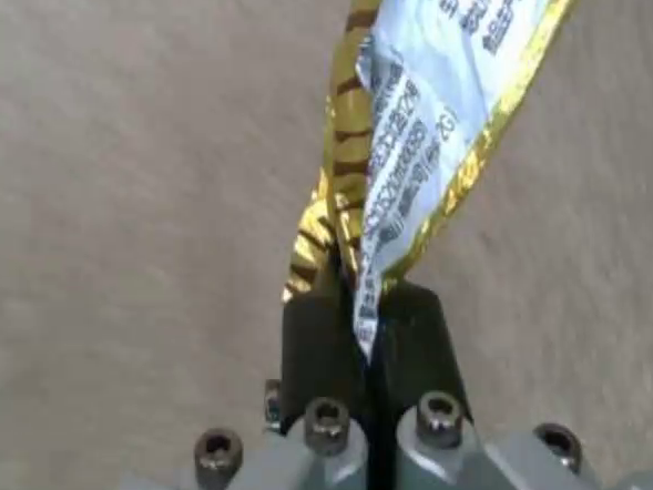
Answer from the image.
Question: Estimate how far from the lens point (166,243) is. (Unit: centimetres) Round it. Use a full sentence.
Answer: Point (166,243) has a depth from the camera of 24 cm.

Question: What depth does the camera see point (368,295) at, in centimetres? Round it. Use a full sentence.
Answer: Point (368,295) lies at roughly 12 cm from the camera.

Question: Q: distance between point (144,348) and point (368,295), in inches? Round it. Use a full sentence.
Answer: Measured in 3D, the distance from point (144,348) to point (368,295) is 6 in.

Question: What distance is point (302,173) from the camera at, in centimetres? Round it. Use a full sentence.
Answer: Seen from the camera, point (302,173) lies at a depth of 25 cm.

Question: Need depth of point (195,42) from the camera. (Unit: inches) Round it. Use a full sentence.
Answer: The camera sees point (195,42) at a depth of 10 in.

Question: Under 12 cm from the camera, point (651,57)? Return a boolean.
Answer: false

